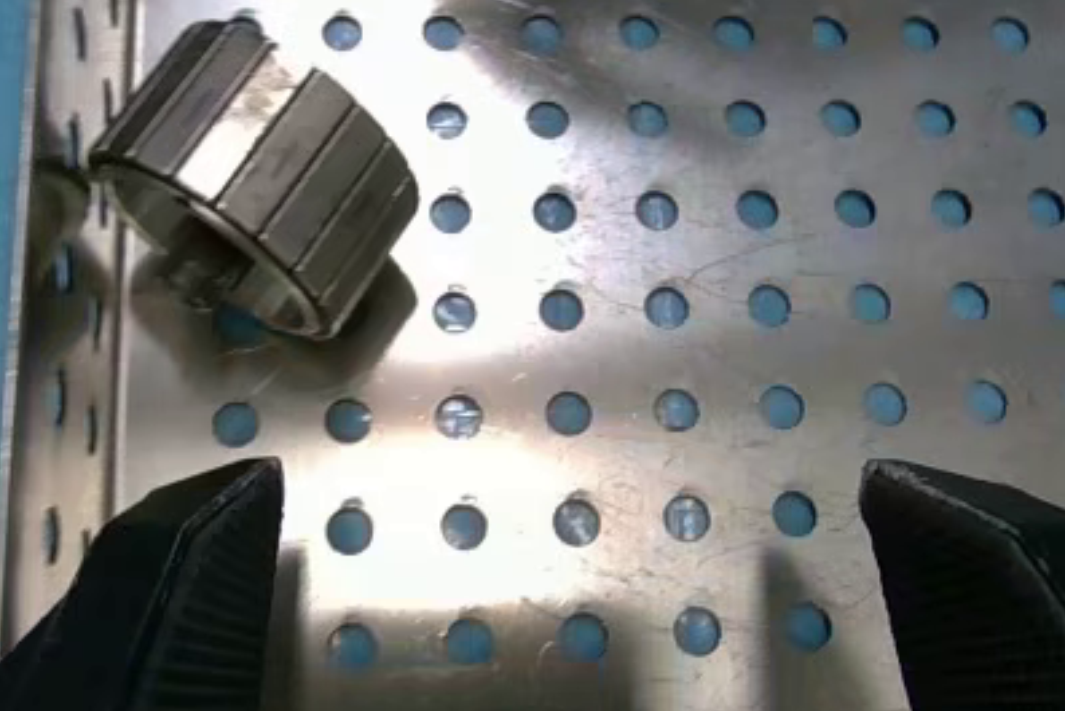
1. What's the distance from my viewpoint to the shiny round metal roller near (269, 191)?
around 113 mm
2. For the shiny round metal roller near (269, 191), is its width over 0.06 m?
no
